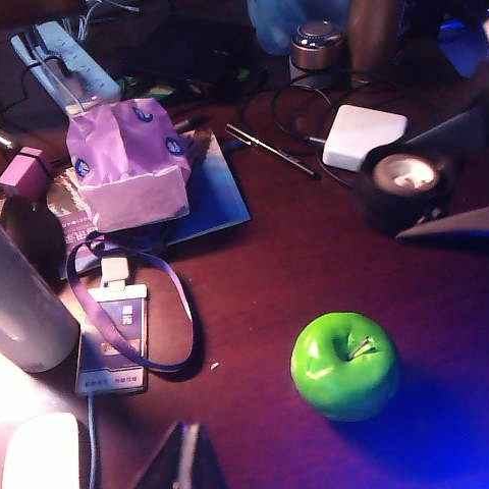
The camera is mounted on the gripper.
[request] Fingertips to the purple lanyard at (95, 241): how far?
[reply] Distance is 41 centimeters.
[request] Quick one: lateral offset from the jaws to the apple?
[reply] From here, 9 centimeters to the right.
[request] The apple is how far from the camera?
[reply] Roughly 34 centimeters from the viewpoint.
[request] How far does the TCP still need to travel forward to reach the level of the pink bag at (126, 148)?
[reply] 37 centimeters along the approach axis.
[request] For alignment with the pink bag, what lateral step should the arm take?
[reply] 10 centimeters to the left to line up with the pink bag.
